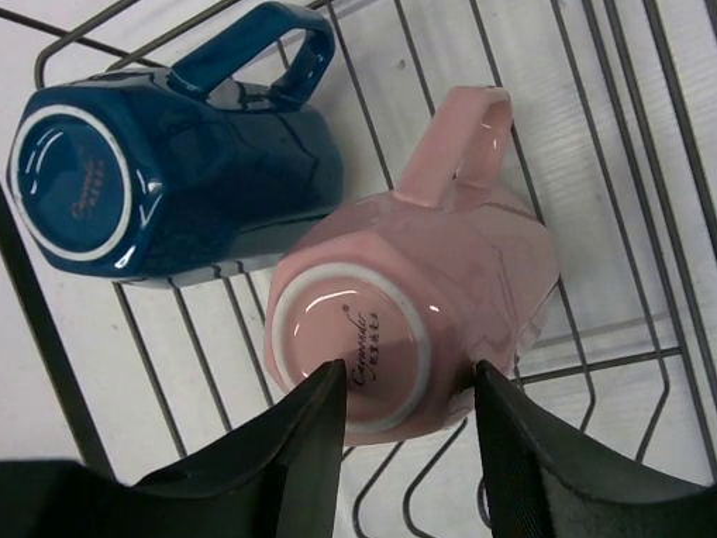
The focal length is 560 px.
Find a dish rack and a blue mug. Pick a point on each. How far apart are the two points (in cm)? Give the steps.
Dish rack: at (647, 359), depth: about 24.8 cm
Blue mug: at (183, 175), depth: about 16.7 cm
Offset in the image plane: about 18.7 cm
Depth offset = 24.8 - 16.7 = 8.1 cm
Distance = sqrt(offset in the image plane^2 + depth offset^2) = sqrt(18.7^2 + 8.1^2) = 20.4 cm
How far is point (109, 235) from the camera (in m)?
0.166
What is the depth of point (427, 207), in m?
0.157
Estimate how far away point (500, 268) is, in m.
0.161
